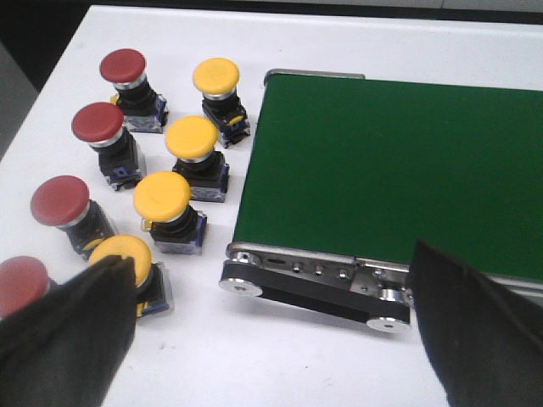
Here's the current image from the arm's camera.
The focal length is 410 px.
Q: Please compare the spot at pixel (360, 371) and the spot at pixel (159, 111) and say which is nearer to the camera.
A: the spot at pixel (360, 371)
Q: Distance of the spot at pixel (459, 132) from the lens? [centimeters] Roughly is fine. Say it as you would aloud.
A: thirty centimetres
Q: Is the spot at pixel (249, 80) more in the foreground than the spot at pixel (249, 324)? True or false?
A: false
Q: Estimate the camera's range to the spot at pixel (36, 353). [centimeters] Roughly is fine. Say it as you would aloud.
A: six centimetres
